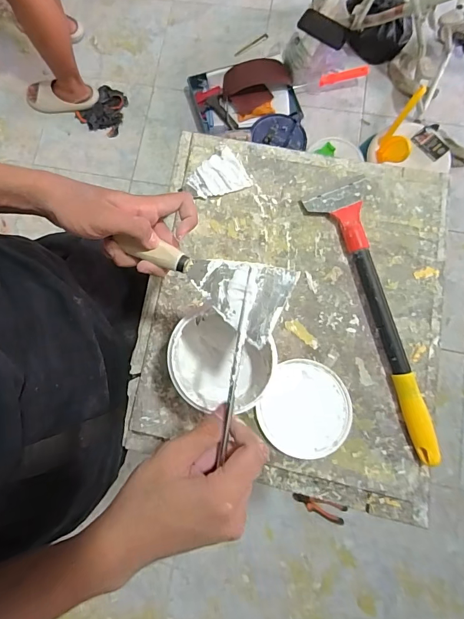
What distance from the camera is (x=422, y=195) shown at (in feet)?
1.848

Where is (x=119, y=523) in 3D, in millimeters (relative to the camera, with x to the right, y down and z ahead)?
(-84, 148, 294)

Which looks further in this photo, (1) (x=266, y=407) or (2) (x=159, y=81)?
(2) (x=159, y=81)

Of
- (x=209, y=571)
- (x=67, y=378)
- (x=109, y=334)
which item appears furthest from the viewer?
(x=209, y=571)

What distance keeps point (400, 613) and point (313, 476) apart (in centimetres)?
114.9

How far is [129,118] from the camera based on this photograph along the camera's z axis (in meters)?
1.416

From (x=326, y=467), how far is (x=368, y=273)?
243mm

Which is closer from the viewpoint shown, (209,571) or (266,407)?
(266,407)

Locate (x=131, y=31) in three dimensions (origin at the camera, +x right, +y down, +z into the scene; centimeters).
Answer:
(-43.6, -121.4, 146.5)

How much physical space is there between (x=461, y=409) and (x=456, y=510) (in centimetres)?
30.6

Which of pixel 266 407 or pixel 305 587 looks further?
pixel 305 587

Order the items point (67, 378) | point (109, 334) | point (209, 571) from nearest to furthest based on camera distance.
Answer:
point (67, 378), point (109, 334), point (209, 571)

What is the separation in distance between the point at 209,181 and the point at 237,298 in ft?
0.831

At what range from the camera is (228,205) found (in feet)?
1.751

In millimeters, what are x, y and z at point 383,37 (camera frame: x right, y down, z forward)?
(601, -1102, 1502)

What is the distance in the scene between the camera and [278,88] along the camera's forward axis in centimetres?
138.7

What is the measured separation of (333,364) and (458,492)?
1179 millimetres

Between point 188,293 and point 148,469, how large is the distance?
259mm

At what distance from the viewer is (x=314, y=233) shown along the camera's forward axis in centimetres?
54.4

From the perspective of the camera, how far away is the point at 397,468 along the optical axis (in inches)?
20.99

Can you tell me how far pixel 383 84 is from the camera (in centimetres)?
156.0

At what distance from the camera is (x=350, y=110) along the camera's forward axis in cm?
152.7

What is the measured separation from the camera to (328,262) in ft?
1.780
